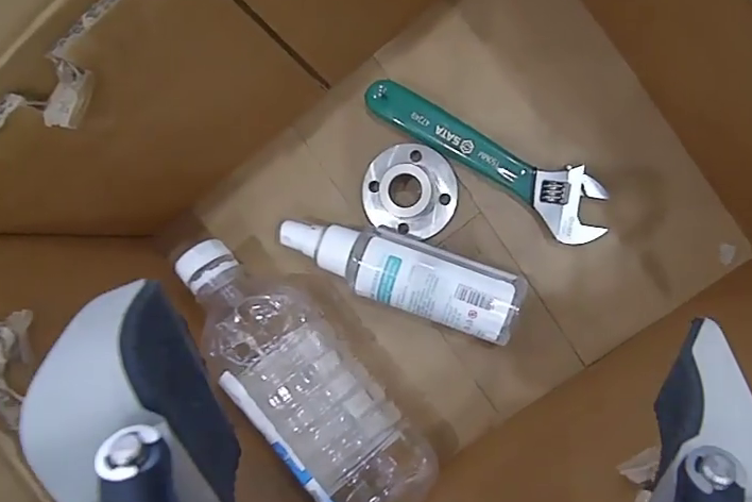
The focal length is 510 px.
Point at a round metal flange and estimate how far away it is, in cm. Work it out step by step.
Pixel: (409, 190)
Endpoints: (365, 174), (459, 204)
Apparent span = sqrt((459 - 365)**2 + (204 - 174)**2) = 99 px
Actual span ~ 5.8 cm
Distance from the camera = focal length * actual span / apparent span = 510 * 5.8 / 99 = 29.9 cm
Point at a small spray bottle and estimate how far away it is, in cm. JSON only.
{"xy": [409, 280], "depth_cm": 27.0}
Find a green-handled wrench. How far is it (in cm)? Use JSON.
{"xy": [493, 156], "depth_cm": 28.6}
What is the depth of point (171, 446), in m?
0.085
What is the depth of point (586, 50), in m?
0.283
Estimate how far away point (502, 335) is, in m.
0.273
